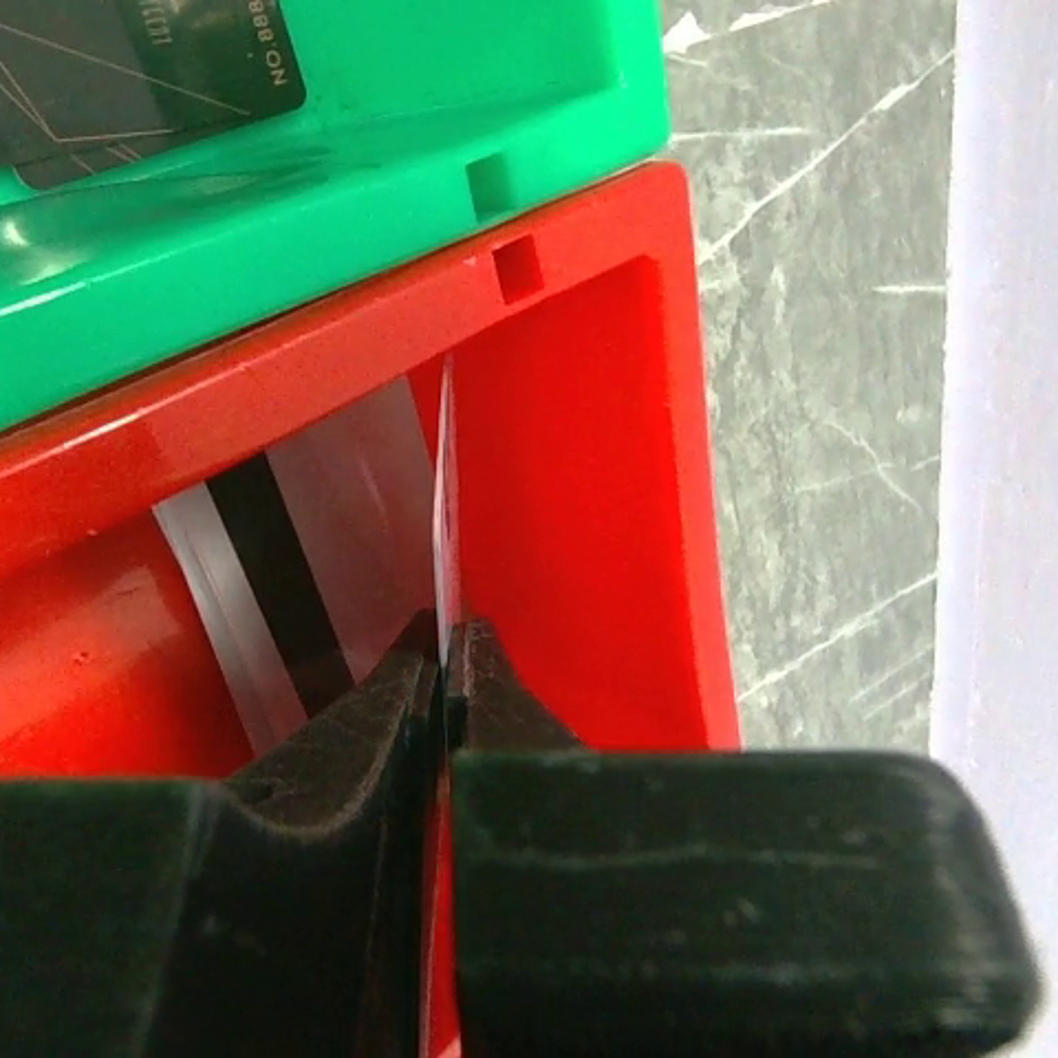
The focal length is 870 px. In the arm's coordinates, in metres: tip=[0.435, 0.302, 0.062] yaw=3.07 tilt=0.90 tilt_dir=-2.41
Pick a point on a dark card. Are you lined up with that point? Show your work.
Dark card: pixel (16, 82)
Going straight down, the gripper lands at: (328, 556)
Offset right in the picture ≈ -0.048 m
Offset up in the picture ≈ 0.086 m
Picture right, in the arm's axes = (cos(yaw), sin(yaw)) = (cos(3.07), sin(3.07)) = (-0.997, 0.072)
Picture up, in the arm's axes = (-sin(yaw), cos(yaw)) = (-0.072, -0.997)
Move = offset right * picture right + offset up * picture up = -0.048 * (-0.997, 0.072) + 0.086 * (-0.072, -0.997) = (0.042, -0.089) m
Goal = tip + move = (0.435, 0.302) + (0.042, -0.089) = (0.477, 0.213) m
Distance to move = sqrt(0.042^2 + (-0.089)^2) = 0.098 m
Lined up (within 0.02 m)? 0.098 >= 0.02, so no
